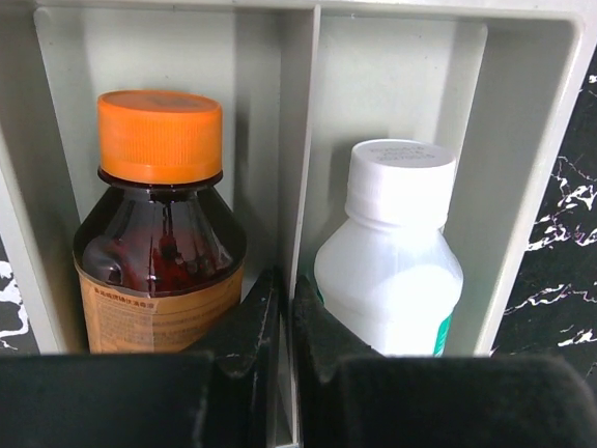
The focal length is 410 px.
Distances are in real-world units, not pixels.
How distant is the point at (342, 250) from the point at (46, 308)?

0.081 metres

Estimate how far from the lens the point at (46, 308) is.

0.102 metres

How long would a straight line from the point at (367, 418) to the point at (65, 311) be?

0.108 metres

